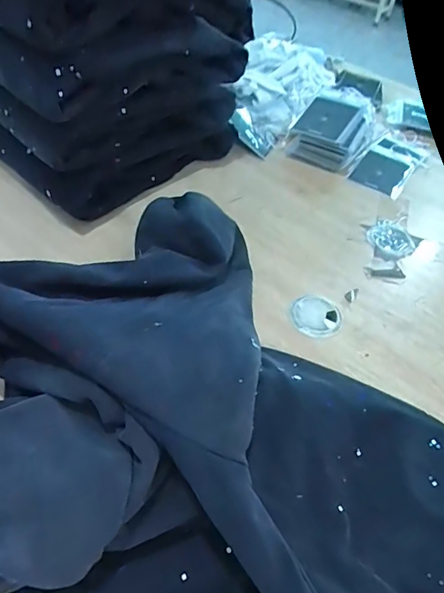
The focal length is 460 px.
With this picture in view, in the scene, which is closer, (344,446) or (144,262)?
(344,446)

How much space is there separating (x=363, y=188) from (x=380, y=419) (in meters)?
0.457

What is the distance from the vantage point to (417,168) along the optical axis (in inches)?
30.87

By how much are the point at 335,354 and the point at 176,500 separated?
249 mm

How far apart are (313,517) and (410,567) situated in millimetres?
77

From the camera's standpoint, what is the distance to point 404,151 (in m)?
0.799

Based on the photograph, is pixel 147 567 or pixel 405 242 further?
pixel 405 242

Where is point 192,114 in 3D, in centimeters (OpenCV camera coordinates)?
(-4.3, -26.4, 66.4)

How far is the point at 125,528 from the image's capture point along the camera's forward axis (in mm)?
362

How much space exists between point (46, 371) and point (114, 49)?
36.5 centimetres

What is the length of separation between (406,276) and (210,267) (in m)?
0.274

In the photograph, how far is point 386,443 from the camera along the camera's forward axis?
0.385 meters

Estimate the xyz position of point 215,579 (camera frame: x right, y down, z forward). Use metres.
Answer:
(-0.005, 0.229, 0.370)

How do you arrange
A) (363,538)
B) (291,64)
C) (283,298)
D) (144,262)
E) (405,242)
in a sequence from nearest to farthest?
1. (363,538)
2. (144,262)
3. (283,298)
4. (405,242)
5. (291,64)

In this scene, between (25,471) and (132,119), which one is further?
(132,119)

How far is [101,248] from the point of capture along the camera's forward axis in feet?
2.095

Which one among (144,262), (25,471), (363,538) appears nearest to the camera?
(25,471)

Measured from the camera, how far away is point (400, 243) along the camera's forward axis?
2.159ft

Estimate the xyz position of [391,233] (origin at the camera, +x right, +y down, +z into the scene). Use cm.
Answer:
(24.9, -9.2, 67.0)

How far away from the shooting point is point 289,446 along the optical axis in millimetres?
381

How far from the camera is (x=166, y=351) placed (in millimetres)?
393

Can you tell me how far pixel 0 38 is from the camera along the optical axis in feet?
1.648

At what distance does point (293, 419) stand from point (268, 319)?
0.185m
